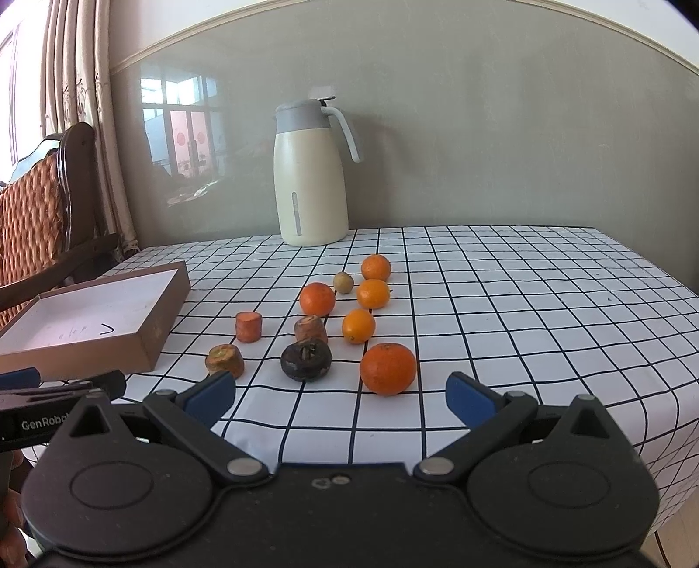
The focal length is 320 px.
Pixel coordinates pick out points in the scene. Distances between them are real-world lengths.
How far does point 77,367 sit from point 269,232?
542 millimetres

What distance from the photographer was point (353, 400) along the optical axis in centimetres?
24.0

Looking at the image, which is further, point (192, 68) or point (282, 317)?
point (192, 68)

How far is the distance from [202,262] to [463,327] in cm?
48.3

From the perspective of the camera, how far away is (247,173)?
0.690m

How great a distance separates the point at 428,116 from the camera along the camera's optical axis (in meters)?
0.586

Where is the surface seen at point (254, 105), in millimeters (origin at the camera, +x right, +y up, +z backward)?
(-198, 426, -619)

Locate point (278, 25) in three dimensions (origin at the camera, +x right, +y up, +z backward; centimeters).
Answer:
(-14.3, 60.1, -52.8)

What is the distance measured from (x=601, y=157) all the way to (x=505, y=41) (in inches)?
13.77

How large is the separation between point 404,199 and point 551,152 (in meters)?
0.366

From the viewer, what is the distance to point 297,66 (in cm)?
57.1

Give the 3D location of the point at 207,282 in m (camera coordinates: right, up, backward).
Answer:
(-0.219, 0.023, -0.496)

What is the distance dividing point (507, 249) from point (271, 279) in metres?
0.393

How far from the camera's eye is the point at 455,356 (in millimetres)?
274

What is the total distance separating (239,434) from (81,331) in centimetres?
34.8

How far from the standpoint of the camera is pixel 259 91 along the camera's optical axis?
603 mm

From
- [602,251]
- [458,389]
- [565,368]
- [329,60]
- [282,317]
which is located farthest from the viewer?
[329,60]

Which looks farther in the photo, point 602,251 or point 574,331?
point 602,251

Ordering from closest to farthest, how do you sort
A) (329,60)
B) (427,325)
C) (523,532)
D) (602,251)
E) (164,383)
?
(523,532) < (164,383) < (427,325) < (602,251) < (329,60)

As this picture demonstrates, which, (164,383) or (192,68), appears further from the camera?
(192,68)

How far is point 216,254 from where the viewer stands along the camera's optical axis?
62.8 cm

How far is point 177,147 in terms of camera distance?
678 mm

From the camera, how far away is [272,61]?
1.868 feet
